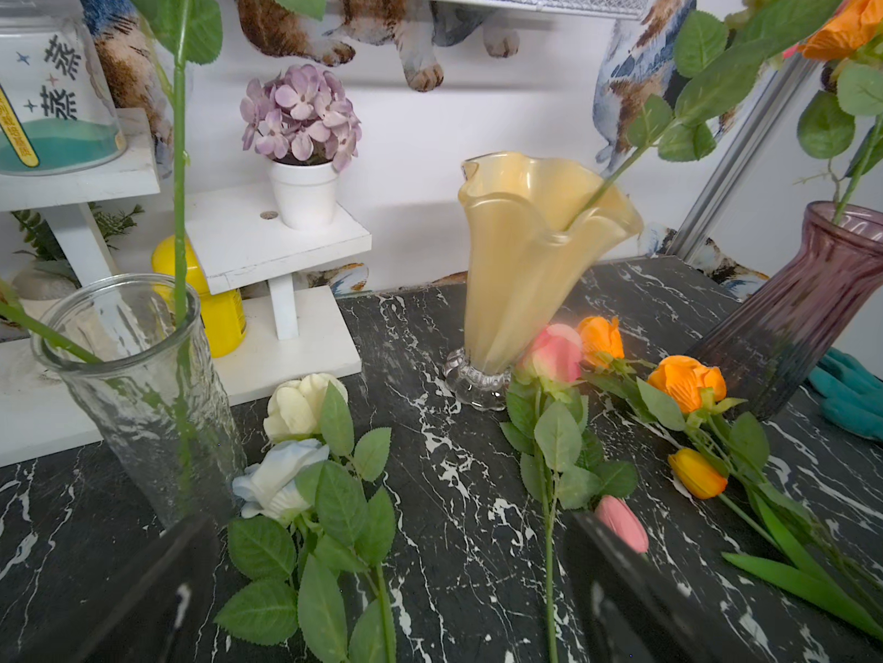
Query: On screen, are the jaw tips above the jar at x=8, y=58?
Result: no
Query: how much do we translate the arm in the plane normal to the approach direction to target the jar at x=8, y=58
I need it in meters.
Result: left by 0.204 m; up by 0.117 m
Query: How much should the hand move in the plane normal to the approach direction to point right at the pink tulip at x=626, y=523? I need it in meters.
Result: right by 0.192 m; down by 0.186 m
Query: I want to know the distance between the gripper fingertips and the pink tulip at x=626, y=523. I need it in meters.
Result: approximately 0.302 m
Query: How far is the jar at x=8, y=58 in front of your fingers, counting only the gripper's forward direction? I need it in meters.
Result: approximately 0.172 m
